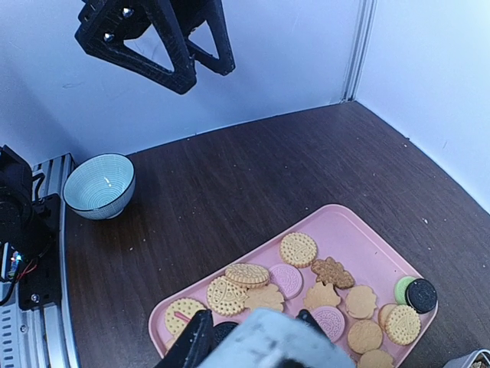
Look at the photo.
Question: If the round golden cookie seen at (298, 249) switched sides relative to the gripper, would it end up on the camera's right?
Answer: No

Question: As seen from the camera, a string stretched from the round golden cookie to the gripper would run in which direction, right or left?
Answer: Left

